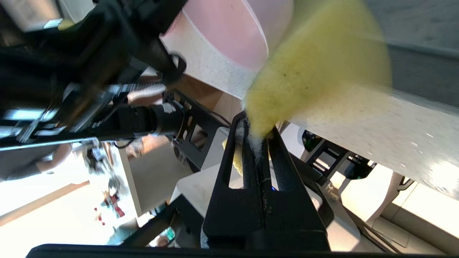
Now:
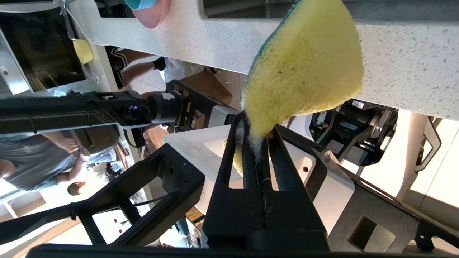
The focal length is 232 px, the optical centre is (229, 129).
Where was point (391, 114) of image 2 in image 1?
hidden
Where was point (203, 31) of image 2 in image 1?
[219, 54]
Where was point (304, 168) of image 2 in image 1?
hidden
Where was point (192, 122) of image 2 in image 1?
[191, 136]
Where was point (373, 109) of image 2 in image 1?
hidden
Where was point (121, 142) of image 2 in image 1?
hidden
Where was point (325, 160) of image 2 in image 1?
[332, 203]
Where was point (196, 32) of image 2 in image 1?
[210, 52]
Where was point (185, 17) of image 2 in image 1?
[199, 33]
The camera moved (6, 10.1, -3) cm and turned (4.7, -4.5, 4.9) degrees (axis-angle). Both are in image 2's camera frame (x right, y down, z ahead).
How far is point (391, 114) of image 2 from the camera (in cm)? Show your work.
In image 1: hidden, so can't triangulate
Depth ≈ 92.0 cm
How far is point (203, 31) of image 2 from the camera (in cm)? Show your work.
In image 1: (219, 54)
Lens distortion: small
Corrected for the turn = (219, 54) rotated by (-4.7, 4.5, -4.9) degrees = (232, 75)
Parallax in y = 75 - 31 = 44 px
Pixels from centre = 75 - 129 = -54 px
Depth = (focal length · move down - pixels from centre · move ahead) / parallax = (232 · 10.1 - (-54) · (-3)) / 44 = (2343.2 - 162) / 44 = 2181.2 / 44 = 49.6 cm
